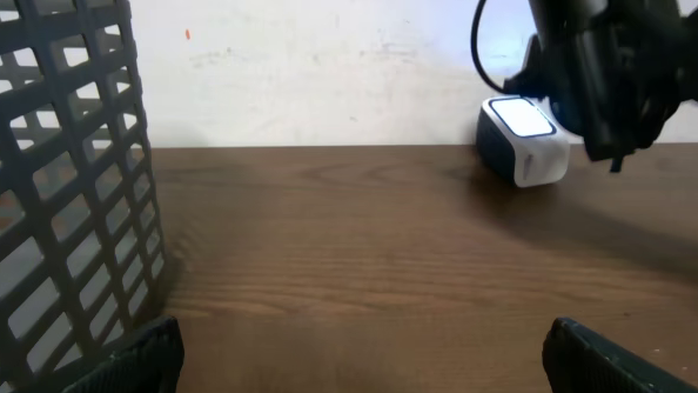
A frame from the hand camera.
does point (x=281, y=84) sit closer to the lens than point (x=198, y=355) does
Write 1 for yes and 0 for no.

0

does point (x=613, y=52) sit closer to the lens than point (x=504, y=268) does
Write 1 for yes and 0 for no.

1

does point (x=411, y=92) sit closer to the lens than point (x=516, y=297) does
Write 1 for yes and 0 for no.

0

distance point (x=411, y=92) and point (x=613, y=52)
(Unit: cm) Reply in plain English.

Looks like 38.0 centimetres.

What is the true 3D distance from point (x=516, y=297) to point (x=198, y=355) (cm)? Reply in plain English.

The distance is about 27.0 centimetres.

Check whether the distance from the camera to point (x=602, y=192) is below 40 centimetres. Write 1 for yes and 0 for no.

0

